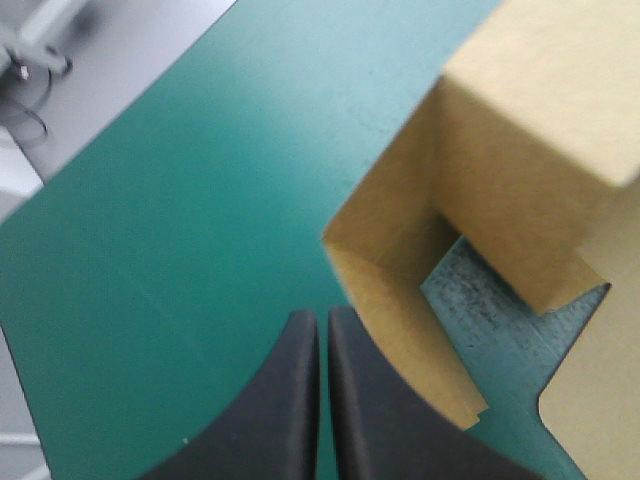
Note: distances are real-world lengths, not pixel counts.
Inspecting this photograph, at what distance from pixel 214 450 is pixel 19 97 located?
0.74 meters

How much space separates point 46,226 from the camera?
1.858 feet

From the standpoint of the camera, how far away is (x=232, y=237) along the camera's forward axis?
0.48 m

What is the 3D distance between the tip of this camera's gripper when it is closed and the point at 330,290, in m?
0.31

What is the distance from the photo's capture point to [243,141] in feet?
1.63

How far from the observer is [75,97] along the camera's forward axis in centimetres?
63.0

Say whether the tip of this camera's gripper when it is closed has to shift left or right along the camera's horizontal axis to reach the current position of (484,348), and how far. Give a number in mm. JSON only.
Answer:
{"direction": "right", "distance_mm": 126}

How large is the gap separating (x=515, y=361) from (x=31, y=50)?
629 millimetres

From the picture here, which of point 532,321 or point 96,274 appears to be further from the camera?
point 96,274

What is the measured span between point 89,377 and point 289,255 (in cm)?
24.2

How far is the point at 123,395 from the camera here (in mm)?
479

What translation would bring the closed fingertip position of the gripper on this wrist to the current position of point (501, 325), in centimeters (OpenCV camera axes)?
(13.9, 5.2, 25.7)

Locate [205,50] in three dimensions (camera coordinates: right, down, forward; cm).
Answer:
(-12.0, -17.9, 53.9)

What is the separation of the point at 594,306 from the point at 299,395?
34.1 cm

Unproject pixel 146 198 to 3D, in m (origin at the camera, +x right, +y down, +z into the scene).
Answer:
(-0.179, -0.018, 0.524)

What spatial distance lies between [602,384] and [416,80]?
0.909 feet

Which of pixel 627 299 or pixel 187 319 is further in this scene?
pixel 187 319

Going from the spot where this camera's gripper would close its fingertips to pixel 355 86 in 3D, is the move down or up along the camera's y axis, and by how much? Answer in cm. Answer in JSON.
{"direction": "up", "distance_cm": 15.2}

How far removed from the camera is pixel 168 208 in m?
0.51

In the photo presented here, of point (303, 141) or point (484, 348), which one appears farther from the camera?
point (303, 141)

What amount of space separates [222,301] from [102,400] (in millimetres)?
157

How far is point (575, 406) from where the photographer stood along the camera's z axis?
13.70 inches

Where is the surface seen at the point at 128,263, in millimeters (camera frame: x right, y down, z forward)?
(-194, 50, 514)

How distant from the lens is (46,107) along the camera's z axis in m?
0.64

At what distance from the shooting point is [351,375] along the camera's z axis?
8.6cm
